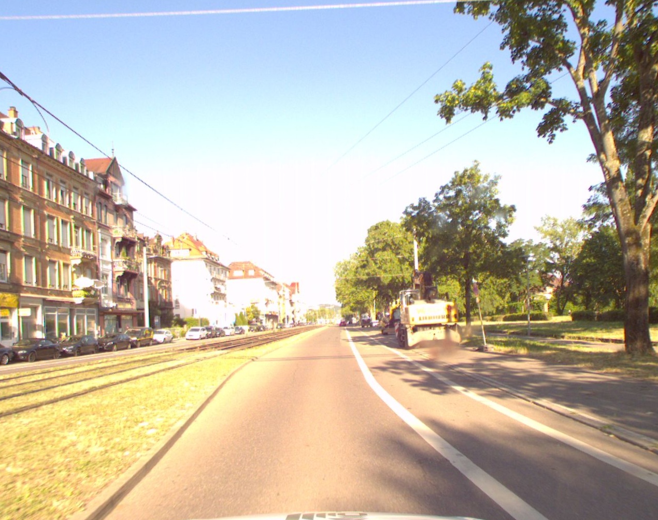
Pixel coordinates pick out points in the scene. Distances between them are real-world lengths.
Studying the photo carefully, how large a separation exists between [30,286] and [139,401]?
3419cm

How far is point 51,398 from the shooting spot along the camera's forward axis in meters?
10.1

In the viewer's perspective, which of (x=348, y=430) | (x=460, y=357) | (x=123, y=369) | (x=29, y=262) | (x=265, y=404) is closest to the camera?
(x=348, y=430)

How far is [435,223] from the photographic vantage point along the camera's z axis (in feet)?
104

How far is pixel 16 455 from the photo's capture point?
208 inches

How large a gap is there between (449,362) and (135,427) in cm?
1343

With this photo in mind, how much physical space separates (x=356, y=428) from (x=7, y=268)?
36.0 m

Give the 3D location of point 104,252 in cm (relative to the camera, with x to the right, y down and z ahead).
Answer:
(-2260, -59, 5030)

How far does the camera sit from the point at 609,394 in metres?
9.38

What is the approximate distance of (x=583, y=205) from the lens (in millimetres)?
23051

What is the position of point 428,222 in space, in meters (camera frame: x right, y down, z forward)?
(6.18, -2.19, 32.11)

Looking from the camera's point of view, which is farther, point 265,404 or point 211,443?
point 265,404

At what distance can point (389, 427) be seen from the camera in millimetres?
7147

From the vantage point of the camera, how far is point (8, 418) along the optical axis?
7828 millimetres

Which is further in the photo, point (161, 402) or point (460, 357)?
point (460, 357)

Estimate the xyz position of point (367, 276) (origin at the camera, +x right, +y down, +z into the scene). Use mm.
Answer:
(4676, 2272, 63941)

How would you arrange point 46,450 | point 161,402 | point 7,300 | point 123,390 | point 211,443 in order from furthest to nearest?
point 7,300 > point 123,390 > point 161,402 > point 211,443 > point 46,450

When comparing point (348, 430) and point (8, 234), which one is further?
point (8, 234)

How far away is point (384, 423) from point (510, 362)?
1040 cm

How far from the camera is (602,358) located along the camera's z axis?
45.7 ft

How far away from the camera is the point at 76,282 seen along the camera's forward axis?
42.8 meters

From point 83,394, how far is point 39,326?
1251 inches

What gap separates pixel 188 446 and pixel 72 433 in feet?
5.12
